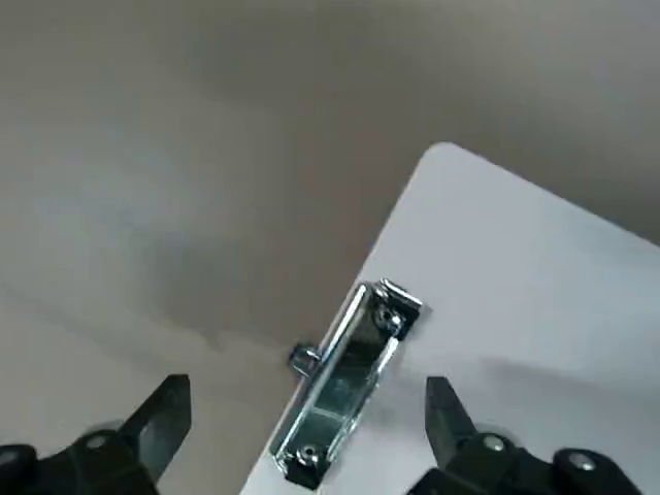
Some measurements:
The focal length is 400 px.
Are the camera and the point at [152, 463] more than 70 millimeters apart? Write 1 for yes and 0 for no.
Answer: 1
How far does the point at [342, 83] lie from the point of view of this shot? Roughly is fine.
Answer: Approximately 17 centimeters.
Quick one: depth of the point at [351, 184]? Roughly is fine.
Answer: Its depth is about 17 centimeters.
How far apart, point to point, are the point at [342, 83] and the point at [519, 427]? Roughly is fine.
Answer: Looks like 17 centimeters.
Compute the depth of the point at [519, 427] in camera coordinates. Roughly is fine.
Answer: Approximately 17 centimeters.
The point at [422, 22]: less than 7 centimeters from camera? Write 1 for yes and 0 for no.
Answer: 0
